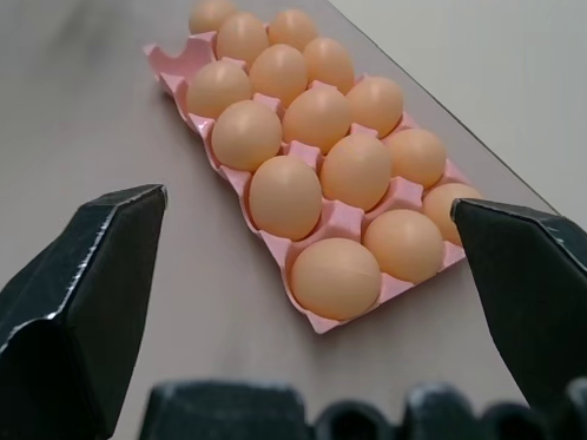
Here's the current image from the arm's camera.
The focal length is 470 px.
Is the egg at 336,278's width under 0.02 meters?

No.

